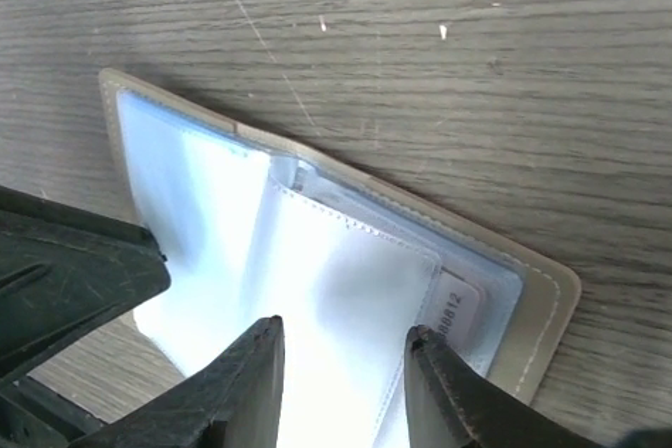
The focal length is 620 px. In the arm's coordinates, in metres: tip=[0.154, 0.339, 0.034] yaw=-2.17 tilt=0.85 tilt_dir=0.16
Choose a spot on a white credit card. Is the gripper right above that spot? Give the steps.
White credit card: at (455, 299)
Going straight down, the gripper lands at: (384, 316)
Error right in the picture ≈ 0.020 m
Error up in the picture ≈ 0.009 m
Picture right, in the arm's axes = (cos(yaw), sin(yaw)) = (cos(-2.17), sin(-2.17)) = (-0.564, -0.826)
Picture up, in the arm's axes = (-sin(yaw), cos(yaw)) = (0.826, -0.564)
Move = error right × picture right + error up × picture up = 0.020 × (-0.564, -0.826) + 0.009 × (0.826, -0.564) = (-0.004, -0.022) m
Target = tip + move = (0.154, 0.339) + (-0.004, -0.022) = (0.150, 0.317) m
Distance to move = √((-0.004)² + (-0.022)²) = 0.022 m
Lined up (within 0.02 m)? 0.022 ≥ 0.02, so no
